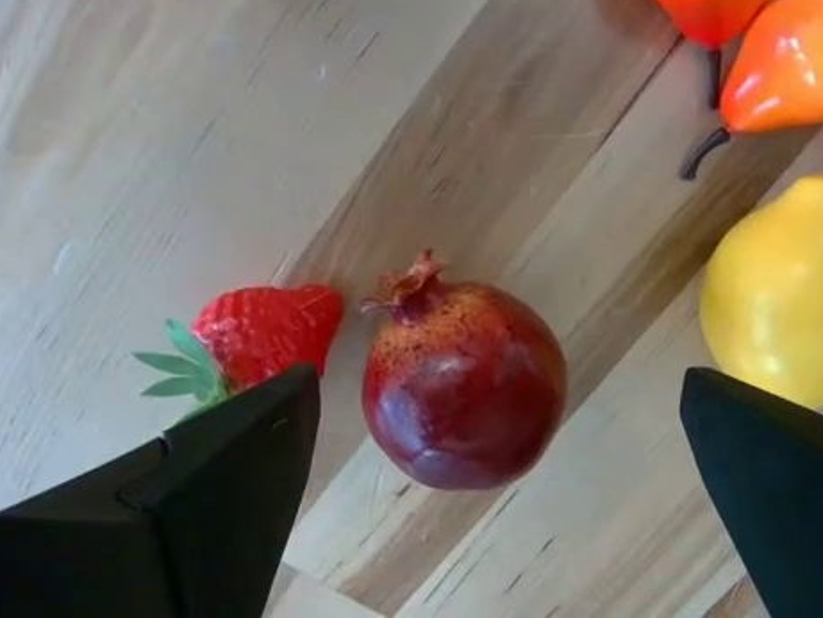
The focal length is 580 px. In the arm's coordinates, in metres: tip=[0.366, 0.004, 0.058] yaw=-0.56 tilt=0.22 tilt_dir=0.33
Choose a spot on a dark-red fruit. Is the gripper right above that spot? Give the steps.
Dark-red fruit: pixel (463, 384)
Where the gripper would land: (492, 388)
Offset right in the picture ~ -0.006 m
Offset up in the picture ~ 0.001 m
Picture right, in the arm's axes = (cos(yaw), sin(yaw)) = (cos(-0.56), sin(-0.56)) = (0.847, -0.531)
Picture up, in the arm's axes = (-sin(yaw), cos(yaw)) = (0.531, 0.847)
Move = offset right * picture right + offset up * picture up = -0.006 * (0.847, -0.531) + 0.001 * (0.531, 0.847) = (-0.005, 0.004) m
Goal = tip + move = (0.366, 0.004) + (-0.005, 0.004) = (0.361, 0.008) m
Length of the move = sqrt((-0.005)**2 + 0.004**2) = 0.006 m
Lined up (within 0.02 m)? 0.006 < 0.02, so yes
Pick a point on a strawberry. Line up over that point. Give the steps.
Strawberry: pixel (247, 338)
Where the gripper would land: (492, 388)
Offset right in the picture ~ -0.051 m
Offset up in the picture ~ 0.008 m
Picture right, in the arm's axes = (cos(yaw), sin(yaw)) = (cos(-0.56), sin(-0.56)) = (0.847, -0.531)
Picture up, in the arm's axes = (-sin(yaw), cos(yaw)) = (0.531, 0.847)
Move = offset right * picture right + offset up * picture up = -0.051 * (0.847, -0.531) + 0.008 * (0.531, 0.847) = (-0.039, 0.034) m
Goal = tip + move = (0.366, 0.004) + (-0.039, 0.034) = (0.327, 0.038) m
Length of the move = sqrt((-0.039)**2 + 0.034**2) = 0.052 m
Lined up already (within 0.02 m)? 0.052 >= 0.02, so no
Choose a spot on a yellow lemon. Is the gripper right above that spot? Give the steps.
Yellow lemon: pixel (804, 295)
Where the gripper would land: (492, 388)
Offset right in the picture ~ 0.069 m
Offset up in the picture ~ 0.017 m
Picture right, in the arm's axes = (cos(yaw), sin(yaw)) = (cos(-0.56), sin(-0.56)) = (0.847, -0.531)
Picture up, in the arm's axes = (-sin(yaw), cos(yaw)) = (0.531, 0.847)
Move = offset right * picture right + offset up * picture up = 0.069 * (0.847, -0.531) + 0.017 * (0.531, 0.847) = (0.067, -0.022) m
Goal = tip + move = (0.366, 0.004) + (0.067, -0.022) = (0.433, -0.018) m
Length of the move = sqrt(0.067**2 + (-0.022)**2) = 0.071 m
Lined up (within 0.02 m)? 0.071 >= 0.02, so no
